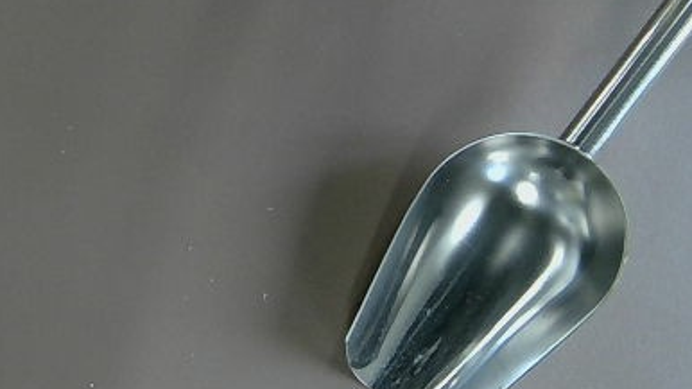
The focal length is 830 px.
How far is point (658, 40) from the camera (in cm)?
36.7
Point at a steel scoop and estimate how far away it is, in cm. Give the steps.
Pixel: (484, 282)
Endpoints: (482, 138), (623, 257)
Size in the image = sqrt((623 - 482)^2 + (257 - 138)^2) = 185 px
True size ≈ 8.2 cm
Distance from the camera = focal length * true size / size in the image = 830 * 8.2 / 185 = 36.8 cm
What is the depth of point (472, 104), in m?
0.415
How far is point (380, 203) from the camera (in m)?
0.409
